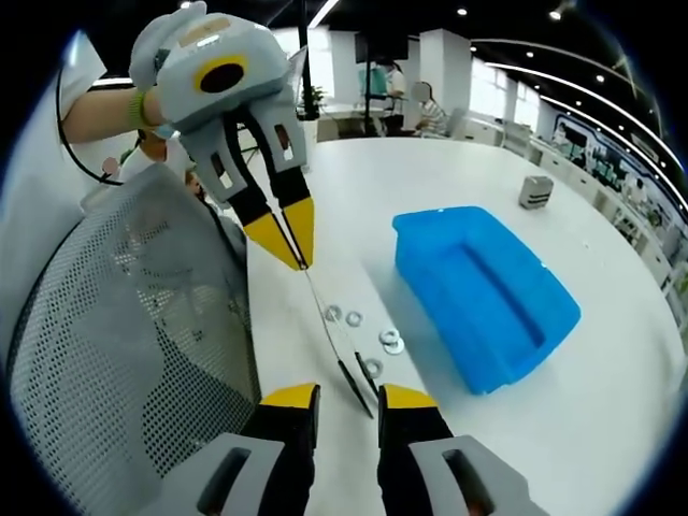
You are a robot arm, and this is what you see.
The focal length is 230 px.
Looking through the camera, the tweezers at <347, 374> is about 15.3 cm away.
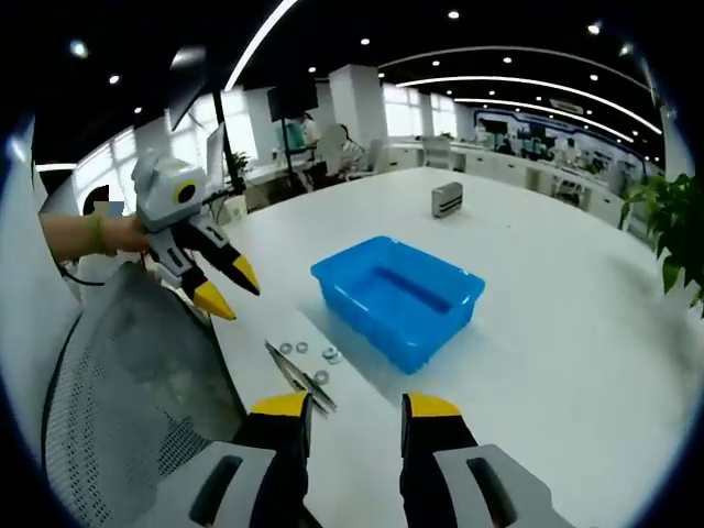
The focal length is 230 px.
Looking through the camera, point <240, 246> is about 49.8 cm away.
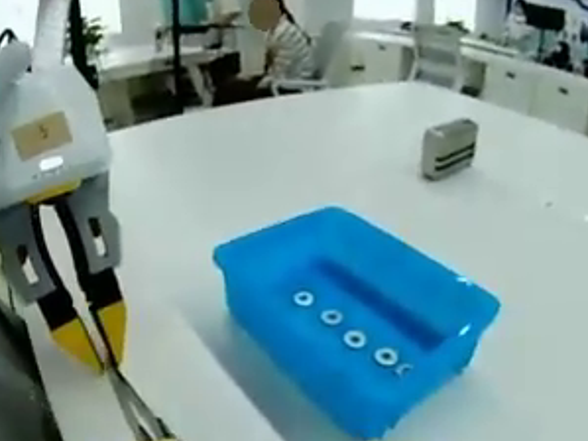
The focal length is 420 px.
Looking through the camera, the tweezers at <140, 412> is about 22.2 cm away.
